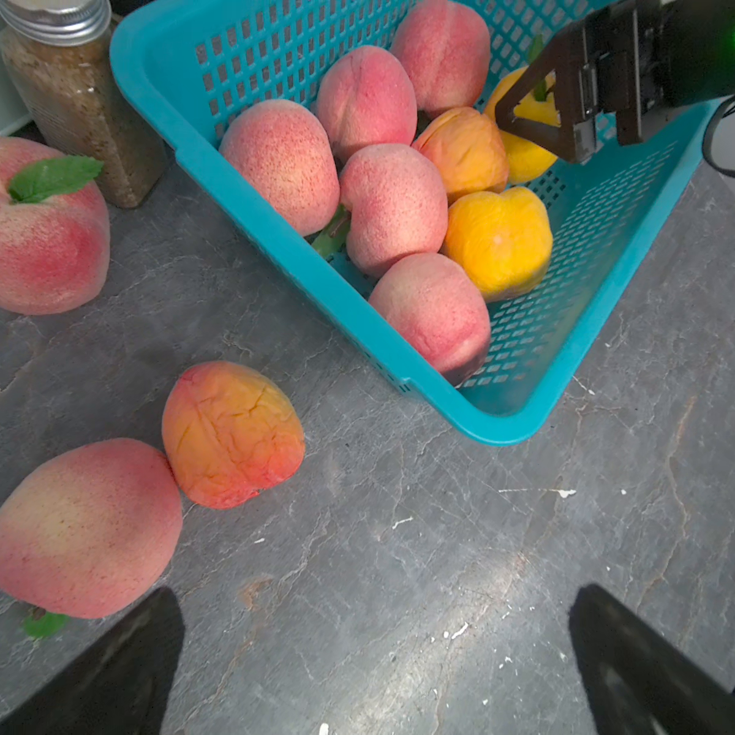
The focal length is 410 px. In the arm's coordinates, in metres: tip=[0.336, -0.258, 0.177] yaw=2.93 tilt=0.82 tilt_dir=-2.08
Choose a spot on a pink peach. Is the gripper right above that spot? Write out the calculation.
Pink peach: at (85, 528)
Going straight down, the gripper lands at: (292, 546)
Error right in the image ≈ -0.092 m
Error up in the image ≈ 0.012 m
Image right, in the arm's axes = (cos(yaw), sin(yaw)) = (cos(2.93), sin(2.93)) = (-0.978, 0.210)
Image up, in the arm's axes = (-sin(yaw), cos(yaw)) = (-0.210, -0.978)
Move = error right × image right + error up × image up = -0.092 × (-0.978, 0.210) + 0.012 × (-0.210, -0.978) = (0.087, -0.031) m
Target = tip + move = (0.336, -0.258) + (0.087, -0.031) = (0.423, -0.289) m
Distance to move = √(0.087² + (-0.031)²) = 0.092 m
Lined up (within 0.02 m)? 0.092 ≥ 0.02, so no
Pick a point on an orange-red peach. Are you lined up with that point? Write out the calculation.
Orange-red peach: at (232, 436)
Going straight down, the gripper lands at: (292, 546)
Error right in the image ≈ -0.038 m
Error up in the image ≈ 0.050 m
Image right, in the arm's axes = (cos(yaw), sin(yaw)) = (cos(2.93), sin(2.93)) = (-0.978, 0.210)
Image up, in the arm's axes = (-sin(yaw), cos(yaw)) = (-0.210, -0.978)
Move = error right × image right + error up × image up = -0.038 × (-0.978, 0.210) + 0.050 × (-0.210, -0.978) = (0.027, -0.057) m
Target = tip + move = (0.336, -0.258) + (0.027, -0.057) = (0.363, -0.315) m
Distance to move = √(0.027² + (-0.057)²) = 0.063 m
Lined up (within 0.02 m)? 0.063 ≥ 0.02, so no
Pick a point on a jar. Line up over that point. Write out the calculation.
Jar: at (76, 108)
Going straight down, the gripper lands at: (292, 546)
Error right in the image ≈ -0.125 m
Error up in the image ≈ 0.194 m
Image right, in the arm's axes = (cos(yaw), sin(yaw)) = (cos(2.93), sin(2.93)) = (-0.978, 0.210)
Image up, in the arm's axes = (-sin(yaw), cos(yaw)) = (-0.210, -0.978)
Move = error right × image right + error up × image up = -0.125 × (-0.978, 0.210) + 0.194 × (-0.210, -0.978) = (0.082, -0.216) m
Target = tip + move = (0.336, -0.258) + (0.082, -0.216) = (0.418, -0.474) m
Distance to move = √(0.082² + (-0.216)²) = 0.231 m
Lined up before the move (within 0.02 m)? 0.231 ≥ 0.02, so no
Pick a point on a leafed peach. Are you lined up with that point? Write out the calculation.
Leafed peach: at (16, 234)
Going straight down, the gripper lands at: (292, 546)
Error right in the image ≈ -0.140 m
Error up in the image ≈ 0.132 m
Image right, in the arm's axes = (cos(yaw), sin(yaw)) = (cos(2.93), sin(2.93)) = (-0.978, 0.210)
Image up, in the arm's axes = (-sin(yaw), cos(yaw)) = (-0.210, -0.978)
Move = error right × image right + error up × image up = -0.140 × (-0.978, 0.210) + 0.132 × (-0.210, -0.978) = (0.109, -0.158) m
Target = tip + move = (0.336, -0.258) + (0.109, -0.158) = (0.445, -0.416) m
Distance to move = √(0.109² + (-0.158)²) = 0.192 m
Lined up (within 0.02 m)? 0.192 ≥ 0.02, so no
